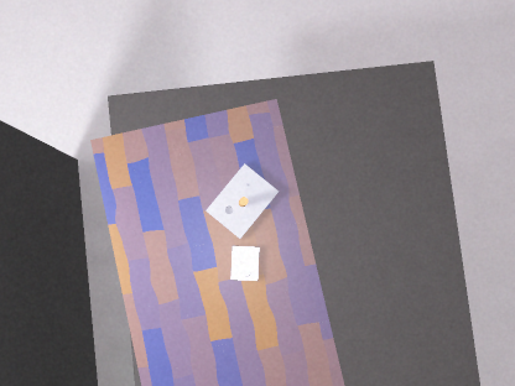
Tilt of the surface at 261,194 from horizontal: 0°
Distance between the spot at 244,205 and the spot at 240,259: 106 millimeters
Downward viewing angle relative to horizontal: 83°
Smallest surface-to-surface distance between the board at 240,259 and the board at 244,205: 14 millimeters
